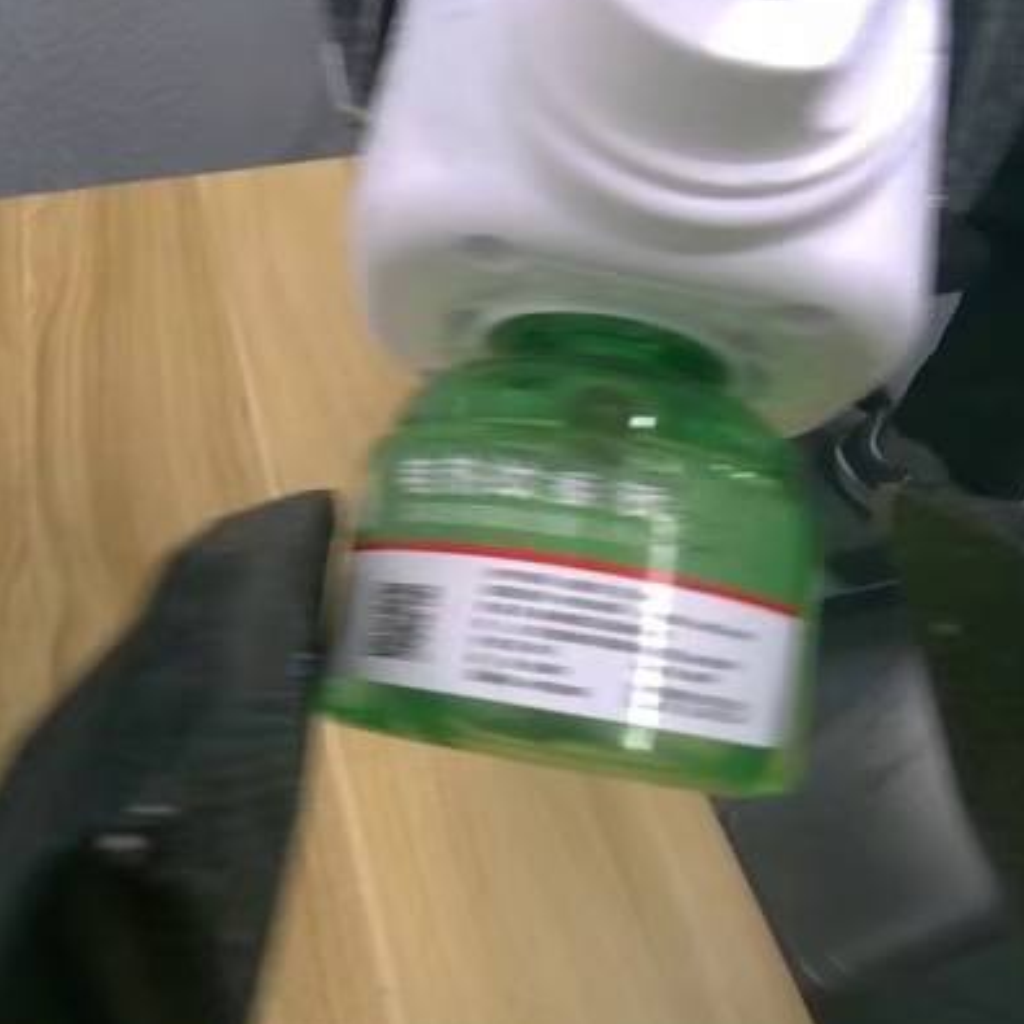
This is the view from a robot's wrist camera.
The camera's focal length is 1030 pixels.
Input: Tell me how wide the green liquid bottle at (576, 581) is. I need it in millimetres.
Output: My estimate is 37 millimetres.
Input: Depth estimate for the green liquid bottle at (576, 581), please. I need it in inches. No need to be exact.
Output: Looks like 3 inches.
